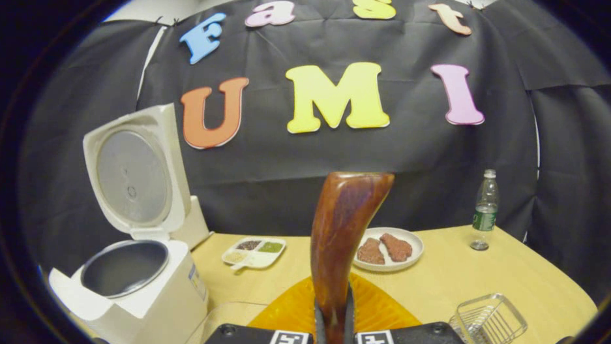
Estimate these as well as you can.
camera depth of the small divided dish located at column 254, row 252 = 51.8 centimetres
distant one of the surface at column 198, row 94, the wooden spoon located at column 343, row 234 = the surface at column 198, row 94
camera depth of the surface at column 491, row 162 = 58.5 centimetres
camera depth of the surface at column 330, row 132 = 68.8 centimetres
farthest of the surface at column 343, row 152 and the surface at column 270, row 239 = the surface at column 343, row 152
